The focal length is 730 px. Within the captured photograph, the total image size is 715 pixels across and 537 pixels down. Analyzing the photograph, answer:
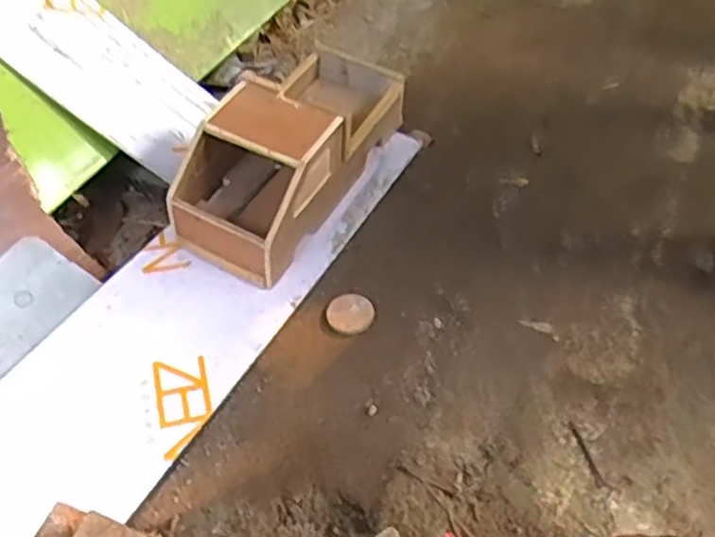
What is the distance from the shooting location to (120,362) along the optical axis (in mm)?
896

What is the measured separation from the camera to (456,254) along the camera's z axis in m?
1.03

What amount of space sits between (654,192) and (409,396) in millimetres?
544

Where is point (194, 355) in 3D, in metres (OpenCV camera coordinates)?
(-0.205, 0.109, 0.916)

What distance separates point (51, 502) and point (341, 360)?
367mm

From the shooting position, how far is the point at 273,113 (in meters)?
0.97

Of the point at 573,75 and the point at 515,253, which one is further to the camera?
the point at 573,75

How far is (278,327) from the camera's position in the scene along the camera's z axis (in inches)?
37.66

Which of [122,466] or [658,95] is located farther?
[658,95]

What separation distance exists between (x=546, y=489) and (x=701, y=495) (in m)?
0.16

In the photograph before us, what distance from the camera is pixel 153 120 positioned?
109.8cm

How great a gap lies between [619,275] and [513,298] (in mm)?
150

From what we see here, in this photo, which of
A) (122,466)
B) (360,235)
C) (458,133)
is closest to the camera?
(122,466)

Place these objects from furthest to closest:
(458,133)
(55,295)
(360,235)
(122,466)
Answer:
(458,133), (360,235), (55,295), (122,466)

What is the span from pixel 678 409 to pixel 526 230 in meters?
0.32

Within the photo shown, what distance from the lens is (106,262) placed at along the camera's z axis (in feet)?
3.49

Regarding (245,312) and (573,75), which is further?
(573,75)

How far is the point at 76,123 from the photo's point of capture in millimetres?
1040

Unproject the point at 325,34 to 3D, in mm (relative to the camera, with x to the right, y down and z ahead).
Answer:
(-61, -450, 1397)

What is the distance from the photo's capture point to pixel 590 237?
104.0cm

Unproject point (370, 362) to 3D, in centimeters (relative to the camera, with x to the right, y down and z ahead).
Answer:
(1.6, 11.9, 92.2)

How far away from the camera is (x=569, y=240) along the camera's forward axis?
103.5cm

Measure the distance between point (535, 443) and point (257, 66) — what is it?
840 mm
